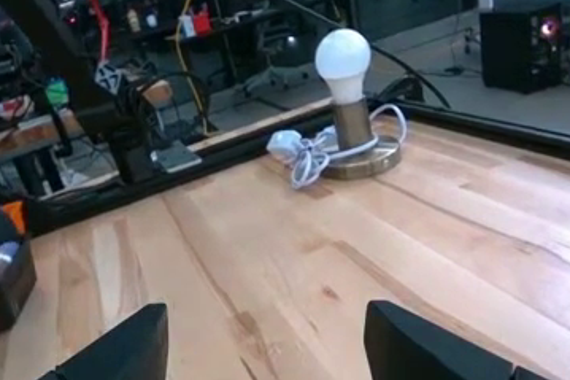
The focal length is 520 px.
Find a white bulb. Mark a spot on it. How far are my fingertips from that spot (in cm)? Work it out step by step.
Where the fingertips would meet: at (279, 331), depth ≈ 10.9 cm
White bulb: at (343, 50), depth ≈ 57.3 cm
Ahead = object depth − fingertip depth = 57.3 − 10.9 = 46.4 cm
Right of the fingertips ≈ 11.6 cm
Down from the fingertips ≈ -23.1 cm
Straight-line distance = √(ahead² + right² + down²) = √(46.4² + 11.6² + (-23.1)²) = 53.1 cm
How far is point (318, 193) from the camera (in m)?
0.57
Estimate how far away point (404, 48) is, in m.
4.58
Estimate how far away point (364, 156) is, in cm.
58.6
